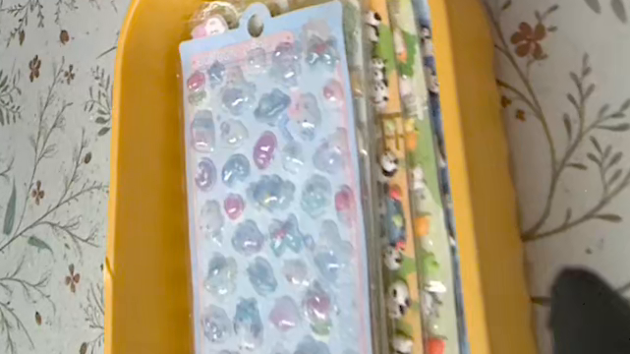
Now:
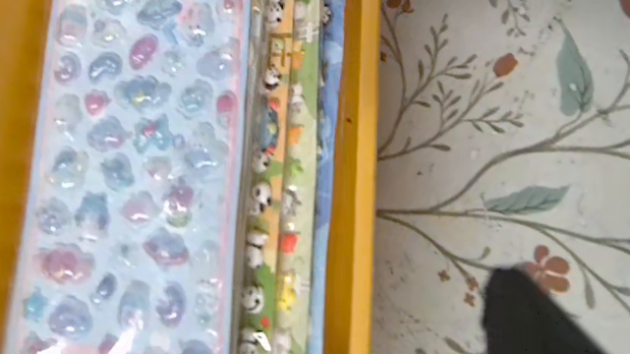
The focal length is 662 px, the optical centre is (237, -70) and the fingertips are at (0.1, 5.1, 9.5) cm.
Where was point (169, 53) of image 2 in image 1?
[287, 149]
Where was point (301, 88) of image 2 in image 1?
[420, 171]
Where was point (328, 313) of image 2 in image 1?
out of view
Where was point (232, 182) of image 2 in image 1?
[361, 285]
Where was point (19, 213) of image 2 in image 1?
[188, 321]
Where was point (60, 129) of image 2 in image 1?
[208, 235]
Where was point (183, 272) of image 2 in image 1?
out of view
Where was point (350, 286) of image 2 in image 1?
out of view
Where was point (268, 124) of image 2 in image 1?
[393, 215]
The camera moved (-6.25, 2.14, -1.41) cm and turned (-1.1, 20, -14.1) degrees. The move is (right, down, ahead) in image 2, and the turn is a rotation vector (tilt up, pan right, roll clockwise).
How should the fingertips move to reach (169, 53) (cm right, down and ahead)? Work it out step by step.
Same point in image 1: (287, 149)
Lens distortion: small
Without the rotation = (287, 149) rotated by (1.1, -20, 14.1) degrees = (-3, 122)
Parallax in x = -3 - 169 = -172 px
Pixels from centre = -3 - 237 = -240 px
Depth = (focal length * move right - pixels from centre * move ahead) / parallax = (662 * (-6.25) - (-240) * (-1.41)) / (-172) = (-4137.5 - 338.4) / (-172) = -4475.9 / (-172) = 26.0 cm
Right of the camera ≈ -2.7 cm
Down from the camera ≈ 4.5 cm
From the fingertips = (right, down, depth) - fingertips = (-2.7, 4.5, 26.0) - (0.1, 5.1, 9.5) = (-2.8, -0.6, 16.5) cm
Between the fingers? no
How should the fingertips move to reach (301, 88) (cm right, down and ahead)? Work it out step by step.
Same point in image 1: (420, 171)
Lens distortion: small
Without the rotation = (420, 171) rotated by (1.1, -20, 14.1) degrees = (126, 161)
Parallax in x = 126 - 301 = -175 px
Pixels from centre = 126 - 237 = -111 px
Depth = (focal length * move right - pixels from centre * move ahead) / parallax = (662 * (-6.25) - (-111) * (-1.41)) / (-175) = (-4137.5 - 156.51) / (-175) = -4294.01 / (-175) = 24.5 cm
Right of the camera ≈ 2.4 cm
Down from the camera ≈ 5.5 cm
From the fingertips = (right, down, depth) - fingertips = (2.4, 5.5, 24.5) - (0.1, 5.1, 9.5) = (2.3, 0.4, 15.0) cm
Between the fingers? no
